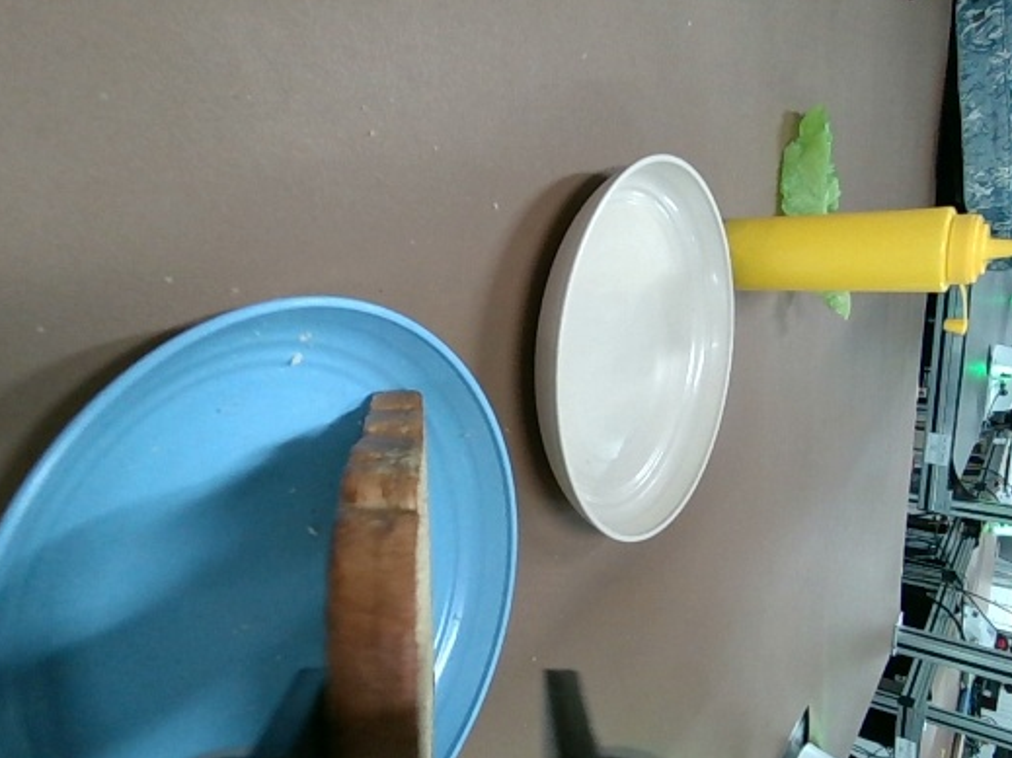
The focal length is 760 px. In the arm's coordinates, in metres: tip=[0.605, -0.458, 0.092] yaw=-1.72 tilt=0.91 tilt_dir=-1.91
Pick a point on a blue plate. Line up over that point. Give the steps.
Blue plate: at (143, 614)
Where the gripper would land: (206, 598)
Gap right in the picture: about -0.020 m
Gap up in the picture: about 0.002 m
Picture right, in the arm's axes = (cos(yaw), sin(yaw)) = (cos(-1.72), sin(-1.72)) = (-0.149, -0.989)
Picture up, in the arm's axes = (-sin(yaw), cos(yaw)) = (0.989, -0.149)
Move = gap right * picture right + gap up * picture up = -0.020 * (-0.149, -0.989) + 0.002 * (0.989, -0.149) = (0.005, 0.019) m
New position = tip + move = (0.605, -0.458) + (0.005, 0.019) = (0.610, -0.439) m
Distance to move = sqrt(0.005^2 + 0.019^2) = 0.01965 m
Lined up before moving (within 0.02 m)? 0.01965 < 0.02, so yes
